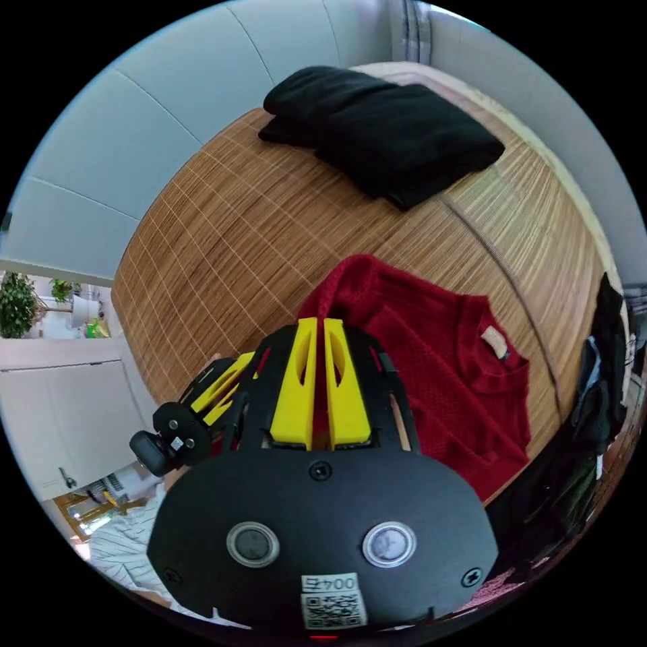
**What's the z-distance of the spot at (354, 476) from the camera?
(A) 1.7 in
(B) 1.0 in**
A

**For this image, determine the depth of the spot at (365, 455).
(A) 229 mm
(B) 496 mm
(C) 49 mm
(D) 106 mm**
C

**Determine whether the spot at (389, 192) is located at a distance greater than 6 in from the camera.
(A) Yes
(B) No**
A

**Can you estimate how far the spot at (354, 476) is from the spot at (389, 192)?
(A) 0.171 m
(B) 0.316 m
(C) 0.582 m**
B

